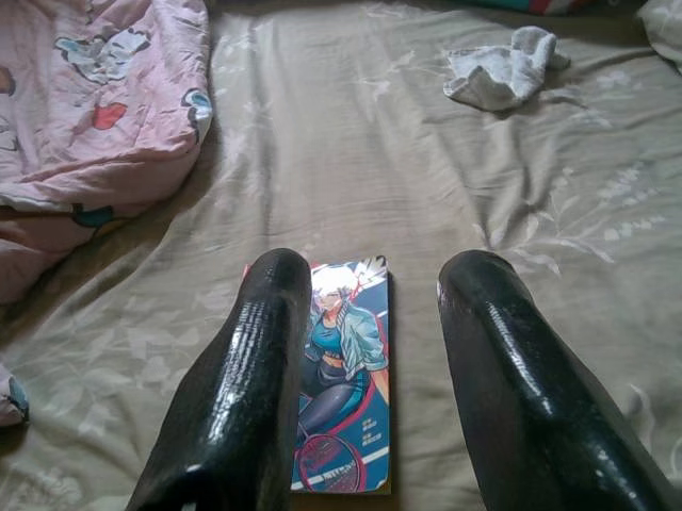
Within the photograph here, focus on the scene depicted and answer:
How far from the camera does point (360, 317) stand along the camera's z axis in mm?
378

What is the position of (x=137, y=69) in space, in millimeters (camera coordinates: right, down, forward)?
(-351, -322, 731)

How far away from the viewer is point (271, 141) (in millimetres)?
585

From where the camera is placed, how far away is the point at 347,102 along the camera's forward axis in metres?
0.63

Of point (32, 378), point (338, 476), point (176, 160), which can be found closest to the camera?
point (338, 476)

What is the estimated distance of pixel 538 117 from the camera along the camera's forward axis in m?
0.56

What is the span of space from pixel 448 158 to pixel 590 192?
16.2 cm

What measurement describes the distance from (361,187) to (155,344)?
280 millimetres

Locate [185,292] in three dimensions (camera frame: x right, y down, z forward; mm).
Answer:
(-160, 37, 437)

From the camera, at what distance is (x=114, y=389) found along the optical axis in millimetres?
375

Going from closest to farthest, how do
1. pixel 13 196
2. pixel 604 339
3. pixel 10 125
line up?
1. pixel 604 339
2. pixel 13 196
3. pixel 10 125

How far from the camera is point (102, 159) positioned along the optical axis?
18.74 inches

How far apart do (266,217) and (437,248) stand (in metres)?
0.20

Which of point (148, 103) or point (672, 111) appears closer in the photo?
point (672, 111)

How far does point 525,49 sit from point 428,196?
32.0 cm

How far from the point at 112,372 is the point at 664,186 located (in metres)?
0.59

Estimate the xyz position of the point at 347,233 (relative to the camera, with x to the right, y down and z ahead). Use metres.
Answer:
(0.006, -0.024, 0.463)

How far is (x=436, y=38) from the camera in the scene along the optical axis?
0.71 meters

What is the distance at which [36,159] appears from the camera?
558 mm

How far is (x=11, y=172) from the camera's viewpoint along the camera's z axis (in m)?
0.54

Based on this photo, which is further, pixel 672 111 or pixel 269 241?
pixel 672 111

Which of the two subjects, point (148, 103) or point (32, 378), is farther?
point (148, 103)

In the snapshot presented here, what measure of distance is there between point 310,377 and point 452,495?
13.4cm
